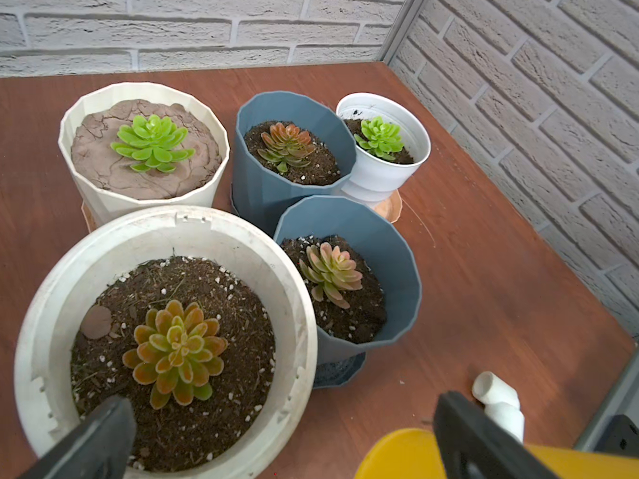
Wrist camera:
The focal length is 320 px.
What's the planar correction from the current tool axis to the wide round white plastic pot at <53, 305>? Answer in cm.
13.3 centimeters to the left, then 3.4 centimeters down

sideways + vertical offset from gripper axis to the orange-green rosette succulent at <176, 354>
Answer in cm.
7.0 centimeters to the left, then 7.4 centimeters down

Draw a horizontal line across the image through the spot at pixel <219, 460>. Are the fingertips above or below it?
above

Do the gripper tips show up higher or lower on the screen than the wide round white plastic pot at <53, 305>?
lower

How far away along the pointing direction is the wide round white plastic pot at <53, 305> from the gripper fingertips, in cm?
8.2 centimeters

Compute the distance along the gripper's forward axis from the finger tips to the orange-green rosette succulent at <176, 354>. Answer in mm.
85 millimeters

